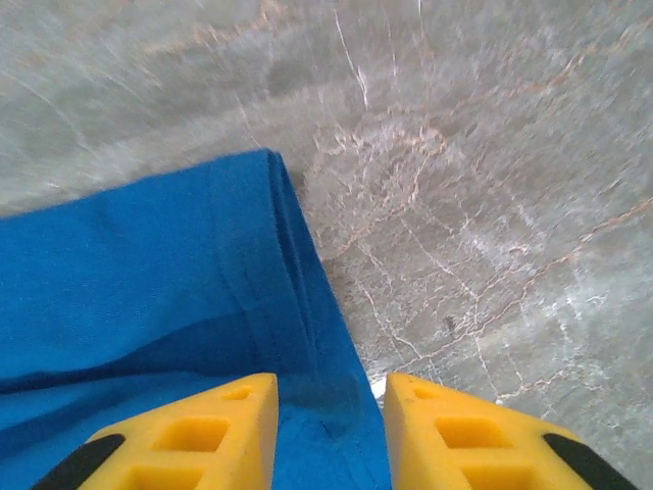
* **distance camera to the spot at pixel (202, 226):** 4.8 inches
* **spatial distance the spot at pixel (202, 226) to the spot at pixel (67, 173):** 1.8 inches
* **the spot at pixel (452, 74) z-depth:** 5.5 inches
* **the spot at pixel (260, 52) observed depth:** 5.0 inches
* **the spot at pixel (549, 98) distance from viewpoint:** 5.7 inches
* **depth reading for the spot at pixel (288, 245):** 5.0 inches
